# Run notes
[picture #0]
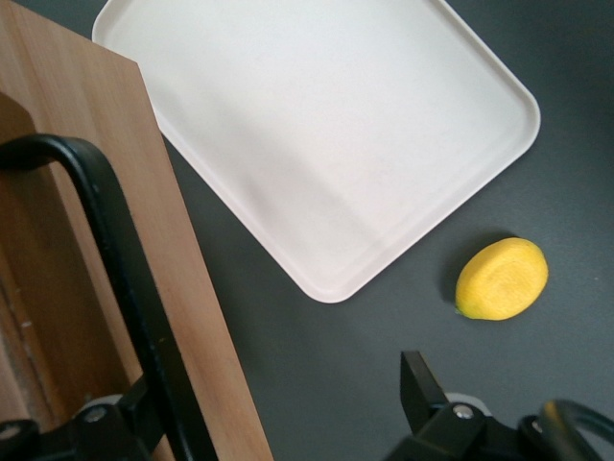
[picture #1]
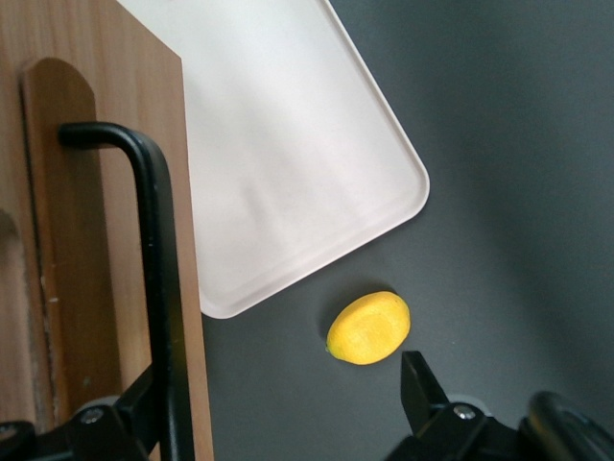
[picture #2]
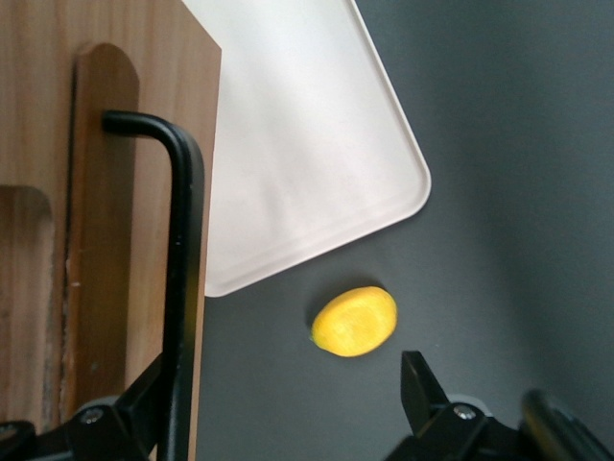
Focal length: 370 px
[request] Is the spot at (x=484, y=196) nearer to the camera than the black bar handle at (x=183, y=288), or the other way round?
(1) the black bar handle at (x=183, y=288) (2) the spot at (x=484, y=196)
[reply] (1) the black bar handle at (x=183, y=288)
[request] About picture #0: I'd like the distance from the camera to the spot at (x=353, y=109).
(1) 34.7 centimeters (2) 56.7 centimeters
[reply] (1) 34.7 centimeters
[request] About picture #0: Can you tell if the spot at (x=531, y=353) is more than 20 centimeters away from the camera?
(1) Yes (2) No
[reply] (1) Yes
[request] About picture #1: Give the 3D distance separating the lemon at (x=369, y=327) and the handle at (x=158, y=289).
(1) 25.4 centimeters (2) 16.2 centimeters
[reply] (1) 25.4 centimeters
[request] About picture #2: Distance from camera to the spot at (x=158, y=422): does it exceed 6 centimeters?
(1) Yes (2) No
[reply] (1) Yes
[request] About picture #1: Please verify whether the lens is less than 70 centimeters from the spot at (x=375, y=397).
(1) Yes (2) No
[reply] (1) Yes
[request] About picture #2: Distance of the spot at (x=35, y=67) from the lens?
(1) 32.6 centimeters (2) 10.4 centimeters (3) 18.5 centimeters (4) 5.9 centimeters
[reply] (2) 10.4 centimeters
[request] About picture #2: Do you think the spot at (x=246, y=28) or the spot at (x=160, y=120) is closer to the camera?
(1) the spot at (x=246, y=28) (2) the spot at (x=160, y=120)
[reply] (2) the spot at (x=160, y=120)
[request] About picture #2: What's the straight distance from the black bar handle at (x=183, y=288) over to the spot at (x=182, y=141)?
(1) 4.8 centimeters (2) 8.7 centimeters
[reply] (1) 4.8 centimeters
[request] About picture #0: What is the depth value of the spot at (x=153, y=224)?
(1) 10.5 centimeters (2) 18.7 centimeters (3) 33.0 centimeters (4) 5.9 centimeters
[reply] (2) 18.7 centimeters
